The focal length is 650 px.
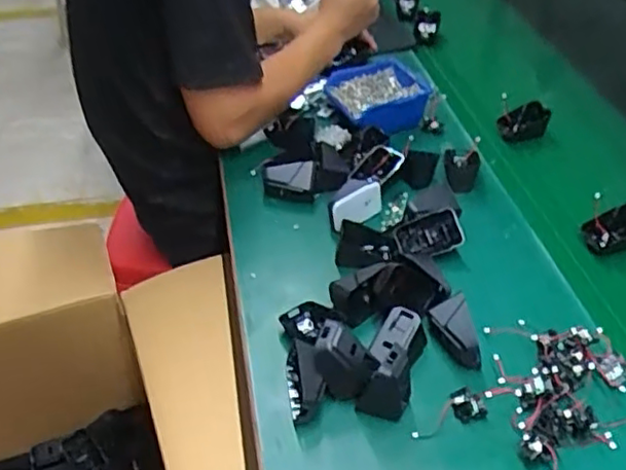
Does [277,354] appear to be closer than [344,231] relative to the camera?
Yes

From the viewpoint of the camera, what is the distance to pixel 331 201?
0.759 meters

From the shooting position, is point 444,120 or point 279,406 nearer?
point 279,406

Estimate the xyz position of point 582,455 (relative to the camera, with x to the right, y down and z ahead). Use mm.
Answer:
(225, 184, 545)

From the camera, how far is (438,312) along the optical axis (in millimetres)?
626

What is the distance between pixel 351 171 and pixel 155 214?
307 millimetres

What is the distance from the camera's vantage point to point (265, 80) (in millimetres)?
812

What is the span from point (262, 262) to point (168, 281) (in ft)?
0.581

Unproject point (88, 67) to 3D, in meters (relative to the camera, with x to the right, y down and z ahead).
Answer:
(-0.265, -0.198, 0.775)

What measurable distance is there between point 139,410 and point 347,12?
636 mm

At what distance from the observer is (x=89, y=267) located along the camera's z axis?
2.803 feet

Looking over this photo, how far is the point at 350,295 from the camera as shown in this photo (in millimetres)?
642

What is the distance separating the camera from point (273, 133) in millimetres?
869

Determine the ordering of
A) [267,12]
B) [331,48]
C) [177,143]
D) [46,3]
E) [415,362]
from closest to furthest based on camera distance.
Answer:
[415,362] → [177,143] → [331,48] → [267,12] → [46,3]

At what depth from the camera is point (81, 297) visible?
0.822 metres

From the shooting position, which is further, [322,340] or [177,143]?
[177,143]

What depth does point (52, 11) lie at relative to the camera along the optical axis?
1.940 m

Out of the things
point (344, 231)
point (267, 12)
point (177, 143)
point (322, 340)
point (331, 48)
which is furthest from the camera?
point (267, 12)

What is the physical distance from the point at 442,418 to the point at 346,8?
561 mm

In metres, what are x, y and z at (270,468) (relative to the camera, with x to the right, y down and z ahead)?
(-0.035, 0.193, 0.540)

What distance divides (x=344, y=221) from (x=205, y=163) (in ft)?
0.684

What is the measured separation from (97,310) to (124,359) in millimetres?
88

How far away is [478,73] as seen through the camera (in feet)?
5.686
